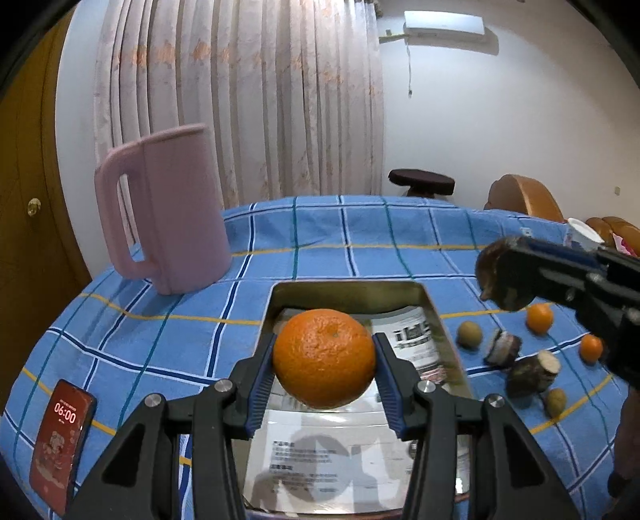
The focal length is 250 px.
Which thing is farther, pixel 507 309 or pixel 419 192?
pixel 419 192

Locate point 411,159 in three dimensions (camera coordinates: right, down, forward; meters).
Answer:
(0.950, -1.238, 2.279)

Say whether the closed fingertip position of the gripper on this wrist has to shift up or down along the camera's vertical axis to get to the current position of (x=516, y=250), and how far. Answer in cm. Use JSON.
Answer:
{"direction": "up", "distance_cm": 4.6}

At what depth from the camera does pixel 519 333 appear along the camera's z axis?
212 millimetres

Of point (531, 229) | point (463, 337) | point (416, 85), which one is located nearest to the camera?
point (463, 337)

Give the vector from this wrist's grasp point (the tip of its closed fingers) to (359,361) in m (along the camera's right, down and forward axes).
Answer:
(0.015, -0.001, -0.038)

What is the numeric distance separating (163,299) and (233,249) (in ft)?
0.48

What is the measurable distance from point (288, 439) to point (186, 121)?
105.0 cm

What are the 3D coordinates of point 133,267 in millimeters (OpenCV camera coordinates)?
(-221, -10, 225)

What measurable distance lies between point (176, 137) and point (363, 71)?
2.21m

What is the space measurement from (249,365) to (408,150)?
2716 millimetres

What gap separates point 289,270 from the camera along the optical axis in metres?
0.34

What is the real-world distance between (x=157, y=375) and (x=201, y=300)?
0.12 m

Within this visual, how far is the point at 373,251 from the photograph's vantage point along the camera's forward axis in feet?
1.21

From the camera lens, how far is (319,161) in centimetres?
149.4

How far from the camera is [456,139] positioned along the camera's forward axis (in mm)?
1941

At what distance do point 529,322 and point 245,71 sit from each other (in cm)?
133.5

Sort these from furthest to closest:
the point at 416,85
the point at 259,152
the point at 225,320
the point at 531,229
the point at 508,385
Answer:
the point at 416,85
the point at 259,152
the point at 531,229
the point at 225,320
the point at 508,385

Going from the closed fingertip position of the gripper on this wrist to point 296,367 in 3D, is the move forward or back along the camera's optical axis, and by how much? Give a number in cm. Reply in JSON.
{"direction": "back", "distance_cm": 4.2}

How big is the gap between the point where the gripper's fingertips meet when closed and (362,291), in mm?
118

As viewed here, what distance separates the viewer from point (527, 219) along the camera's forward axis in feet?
1.26

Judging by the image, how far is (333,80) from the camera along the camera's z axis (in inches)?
52.86

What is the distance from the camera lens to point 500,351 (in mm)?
173

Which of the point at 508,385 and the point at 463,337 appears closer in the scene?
the point at 508,385

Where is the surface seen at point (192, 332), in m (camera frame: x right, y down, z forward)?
(-0.140, 0.061, 0.234)

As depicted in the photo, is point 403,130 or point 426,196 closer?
point 426,196

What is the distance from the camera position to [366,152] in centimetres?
203.8
